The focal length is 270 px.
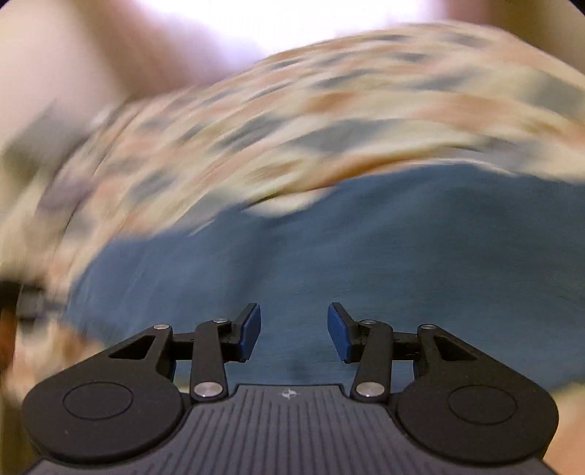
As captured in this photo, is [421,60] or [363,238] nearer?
[363,238]

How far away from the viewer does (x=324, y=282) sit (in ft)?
0.784

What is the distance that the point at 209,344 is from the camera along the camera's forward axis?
78mm

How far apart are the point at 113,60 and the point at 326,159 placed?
83.41 inches

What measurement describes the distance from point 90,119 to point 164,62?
680mm

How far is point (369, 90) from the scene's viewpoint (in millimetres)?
518

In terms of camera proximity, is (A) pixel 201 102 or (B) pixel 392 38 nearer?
(B) pixel 392 38

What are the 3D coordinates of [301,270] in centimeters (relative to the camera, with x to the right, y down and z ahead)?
(1.2, 2.4, 25.7)

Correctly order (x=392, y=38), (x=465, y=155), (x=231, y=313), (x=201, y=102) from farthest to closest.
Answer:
(x=201, y=102) > (x=392, y=38) > (x=465, y=155) > (x=231, y=313)

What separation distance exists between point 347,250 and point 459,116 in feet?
1.158

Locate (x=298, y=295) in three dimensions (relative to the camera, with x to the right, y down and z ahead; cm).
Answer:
(0.8, 4.6, 24.3)

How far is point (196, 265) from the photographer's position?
1.064 ft

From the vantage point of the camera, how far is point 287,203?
362 millimetres

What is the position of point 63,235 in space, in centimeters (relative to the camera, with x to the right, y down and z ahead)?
(-60.1, -2.4, 54.3)

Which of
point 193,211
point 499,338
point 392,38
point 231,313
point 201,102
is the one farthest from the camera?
point 201,102

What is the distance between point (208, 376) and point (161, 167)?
2.329ft

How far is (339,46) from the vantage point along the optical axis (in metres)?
0.824

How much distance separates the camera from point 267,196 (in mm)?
395

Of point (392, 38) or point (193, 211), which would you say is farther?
point (392, 38)

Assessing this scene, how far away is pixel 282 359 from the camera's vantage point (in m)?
0.208

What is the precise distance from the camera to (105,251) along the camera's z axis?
0.453 m

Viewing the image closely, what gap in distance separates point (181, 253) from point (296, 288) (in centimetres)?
19.2

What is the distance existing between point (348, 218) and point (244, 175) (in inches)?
9.92
